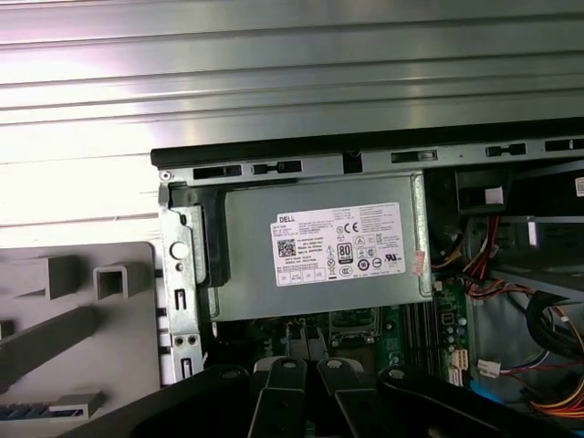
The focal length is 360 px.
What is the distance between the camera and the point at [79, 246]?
about 36.3 centimeters
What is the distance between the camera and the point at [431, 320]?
about 35.7 centimeters
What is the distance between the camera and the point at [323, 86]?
about 36.8 centimeters
